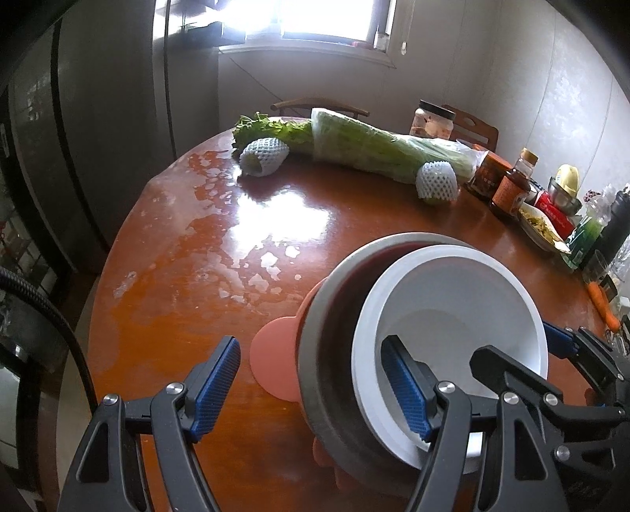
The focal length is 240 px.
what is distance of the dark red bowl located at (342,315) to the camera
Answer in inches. 4.5 inches
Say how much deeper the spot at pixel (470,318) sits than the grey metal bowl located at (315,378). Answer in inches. 1.1 inches
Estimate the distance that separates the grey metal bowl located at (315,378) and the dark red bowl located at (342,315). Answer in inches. 1.3 inches
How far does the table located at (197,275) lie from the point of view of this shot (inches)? 7.6 inches
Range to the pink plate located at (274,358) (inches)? 4.7 inches
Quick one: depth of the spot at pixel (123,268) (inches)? 7.3 inches
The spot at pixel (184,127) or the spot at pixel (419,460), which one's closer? the spot at pixel (419,460)
